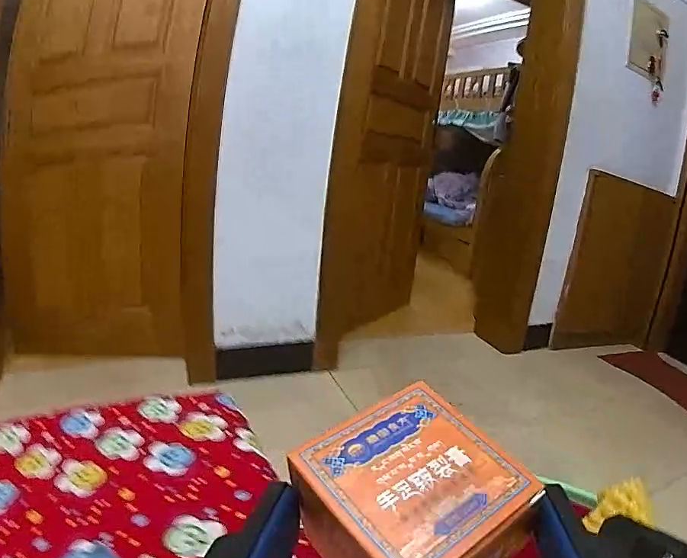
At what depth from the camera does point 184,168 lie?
1.500 meters

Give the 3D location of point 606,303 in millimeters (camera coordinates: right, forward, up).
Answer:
(1323, 2115, -81)

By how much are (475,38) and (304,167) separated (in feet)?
13.698

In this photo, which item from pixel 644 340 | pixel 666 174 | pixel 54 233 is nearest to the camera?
pixel 54 233

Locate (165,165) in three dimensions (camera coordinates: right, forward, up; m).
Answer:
(-0.613, 1.505, 0.405)

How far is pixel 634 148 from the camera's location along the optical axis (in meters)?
1.887

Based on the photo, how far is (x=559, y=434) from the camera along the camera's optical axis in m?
1.371

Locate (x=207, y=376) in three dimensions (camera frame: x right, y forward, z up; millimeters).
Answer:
(-474, 1547, -316)

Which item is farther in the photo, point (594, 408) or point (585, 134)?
point (585, 134)

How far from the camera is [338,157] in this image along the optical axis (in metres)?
1.493

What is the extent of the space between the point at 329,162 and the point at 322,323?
1.820 ft

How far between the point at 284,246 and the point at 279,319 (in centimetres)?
25.0

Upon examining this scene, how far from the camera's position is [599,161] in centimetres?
185.5

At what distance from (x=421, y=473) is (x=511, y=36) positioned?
513.5cm

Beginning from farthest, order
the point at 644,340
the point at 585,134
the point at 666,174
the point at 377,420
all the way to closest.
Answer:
the point at 644,340 → the point at 666,174 → the point at 585,134 → the point at 377,420

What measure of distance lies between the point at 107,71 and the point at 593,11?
6.302 feet

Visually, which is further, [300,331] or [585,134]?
[585,134]

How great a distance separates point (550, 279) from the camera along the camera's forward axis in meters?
1.981

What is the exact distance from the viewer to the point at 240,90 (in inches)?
52.17

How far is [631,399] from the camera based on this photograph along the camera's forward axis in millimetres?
1631

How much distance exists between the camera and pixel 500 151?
309.0 cm

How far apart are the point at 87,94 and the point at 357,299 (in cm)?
143.6

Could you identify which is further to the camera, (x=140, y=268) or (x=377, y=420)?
(x=140, y=268)
